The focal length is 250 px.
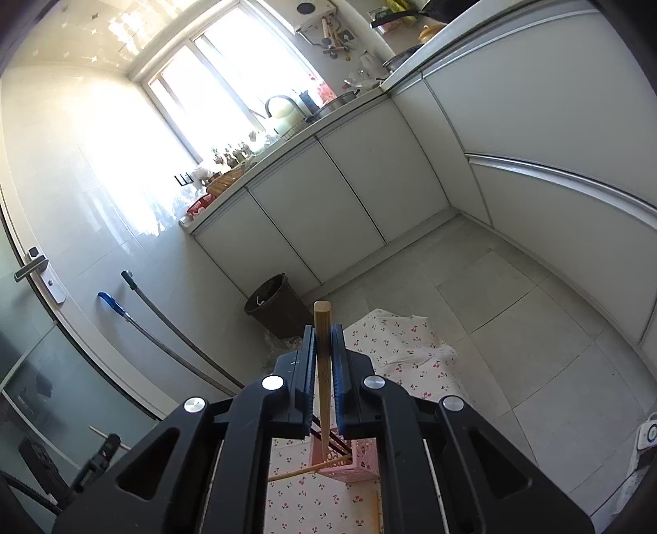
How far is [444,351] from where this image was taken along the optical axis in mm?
466

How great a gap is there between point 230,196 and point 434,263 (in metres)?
1.012

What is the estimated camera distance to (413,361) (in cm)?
45.3

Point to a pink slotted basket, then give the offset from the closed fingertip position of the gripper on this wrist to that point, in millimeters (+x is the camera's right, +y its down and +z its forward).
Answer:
(361, 462), offset (51, 227, 144)

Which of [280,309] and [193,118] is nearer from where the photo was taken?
[280,309]

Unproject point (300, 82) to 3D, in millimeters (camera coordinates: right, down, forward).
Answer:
(-161, -1305, 1386)

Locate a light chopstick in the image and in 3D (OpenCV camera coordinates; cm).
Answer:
(296, 473), at (-3.7, 26.9, 25.8)

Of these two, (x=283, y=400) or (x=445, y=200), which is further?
(x=445, y=200)

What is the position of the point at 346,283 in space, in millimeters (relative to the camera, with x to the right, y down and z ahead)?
(122, 66, 1393)

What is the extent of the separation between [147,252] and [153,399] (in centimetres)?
64.2

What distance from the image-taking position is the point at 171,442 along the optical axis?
0.047m

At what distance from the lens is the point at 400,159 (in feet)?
3.531

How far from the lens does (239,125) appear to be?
1541 millimetres

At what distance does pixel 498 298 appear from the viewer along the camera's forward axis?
2.300ft

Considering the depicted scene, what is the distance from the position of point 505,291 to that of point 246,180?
46.08 inches

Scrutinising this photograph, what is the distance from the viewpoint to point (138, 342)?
630mm

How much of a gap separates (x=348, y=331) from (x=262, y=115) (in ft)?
5.181

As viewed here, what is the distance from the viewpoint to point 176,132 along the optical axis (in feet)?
4.985

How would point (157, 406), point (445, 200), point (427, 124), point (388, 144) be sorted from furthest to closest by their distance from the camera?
point (445, 200)
point (388, 144)
point (427, 124)
point (157, 406)

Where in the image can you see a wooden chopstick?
[376, 514]
